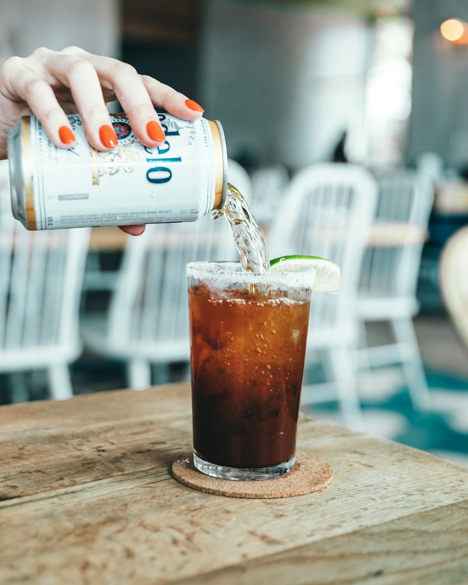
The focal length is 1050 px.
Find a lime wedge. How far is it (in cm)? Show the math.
Position in the image: (311, 264)
Endpoints: (271, 260), (340, 279)
Apparent size = √((340 − 271)² + (279 − 260)²) = 72 px
True size ≈ 4.4 cm
Depth = focal length × true size ÷ apparent size = 1050 × 4.4 ÷ 72 = 64.2 cm
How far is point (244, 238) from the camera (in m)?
0.613
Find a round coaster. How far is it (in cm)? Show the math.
Position in the image: (262, 488)
Endpoints: (177, 479), (331, 479)
Apparent size = 331 − 177 = 154 px
True size ≈ 8.6 cm
Depth = focal length × true size ÷ apparent size = 1050 × 8.6 ÷ 154 = 58.6 cm
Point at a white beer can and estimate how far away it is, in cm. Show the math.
Position in the image: (117, 175)
Endpoints: (10, 180), (225, 170)
Apparent size = √((225 − 10)² + (180 − 170)²) = 215 px
True size ≈ 12.1 cm
Depth = focal length × true size ÷ apparent size = 1050 × 12.1 ÷ 215 = 59.1 cm
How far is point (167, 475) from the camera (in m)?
0.591
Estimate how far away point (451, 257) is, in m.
0.855
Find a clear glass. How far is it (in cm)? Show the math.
Position in the image: (247, 367)
Endpoints: (240, 265), (245, 478)
Apparent size = √((245 − 240)² + (478 − 265)²) = 213 px
True size ≈ 12.2 cm
Depth = focal length × true size ÷ apparent size = 1050 × 12.2 ÷ 213 = 60.1 cm
